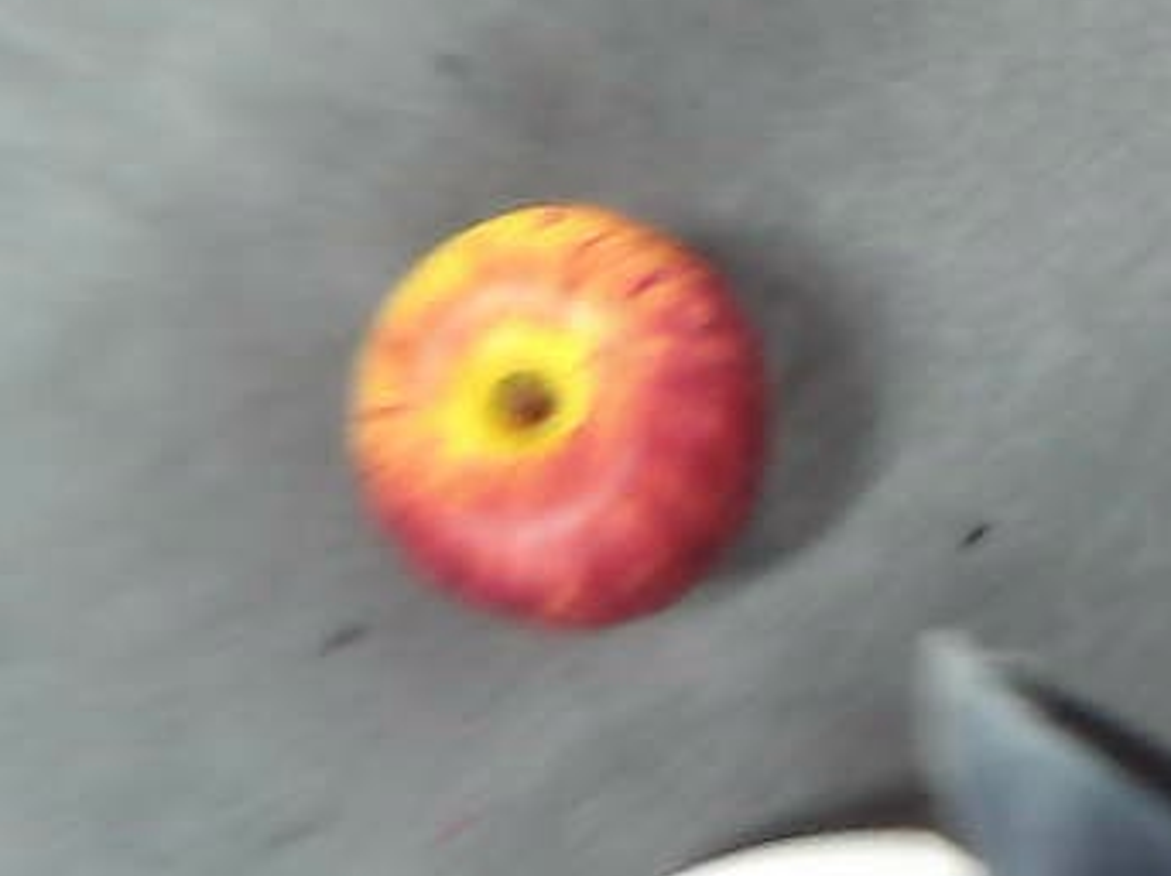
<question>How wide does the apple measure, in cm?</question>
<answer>Roughly 6.9 cm.</answer>
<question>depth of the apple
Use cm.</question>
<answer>24.2 cm, roughly.</answer>
